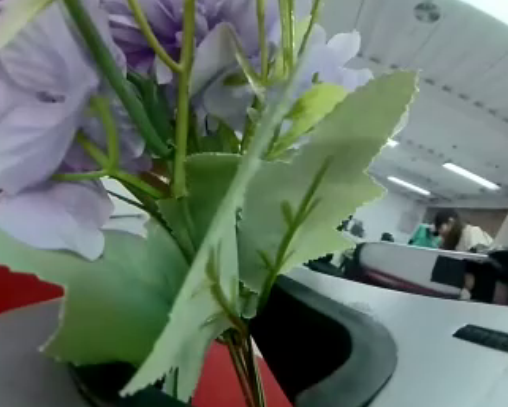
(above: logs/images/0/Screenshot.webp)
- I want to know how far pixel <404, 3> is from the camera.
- around 1.46 m
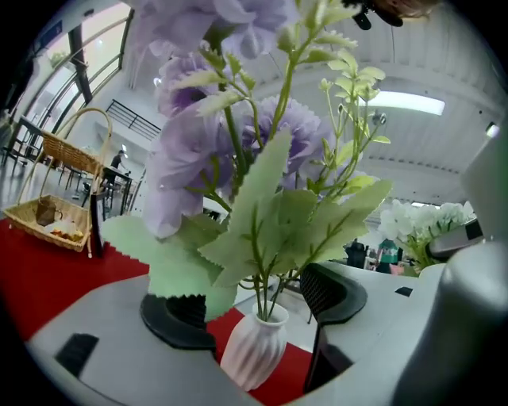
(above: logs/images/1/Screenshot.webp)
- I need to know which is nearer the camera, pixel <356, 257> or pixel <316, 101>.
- pixel <316, 101>
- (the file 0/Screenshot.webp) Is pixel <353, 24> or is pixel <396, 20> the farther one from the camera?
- pixel <353, 24>
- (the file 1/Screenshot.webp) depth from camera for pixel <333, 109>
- around 1.39 m
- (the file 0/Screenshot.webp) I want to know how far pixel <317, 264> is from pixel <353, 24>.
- around 2.66 m
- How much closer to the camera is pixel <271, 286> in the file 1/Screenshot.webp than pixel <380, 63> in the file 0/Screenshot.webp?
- 0.66 m
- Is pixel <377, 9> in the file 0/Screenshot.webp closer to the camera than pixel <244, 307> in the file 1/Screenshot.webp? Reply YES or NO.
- NO
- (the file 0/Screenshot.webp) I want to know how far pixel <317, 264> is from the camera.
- around 2.85 m
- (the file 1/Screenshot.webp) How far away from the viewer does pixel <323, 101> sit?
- around 1.35 m
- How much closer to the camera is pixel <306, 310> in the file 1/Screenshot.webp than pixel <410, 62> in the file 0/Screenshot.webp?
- 0.90 m
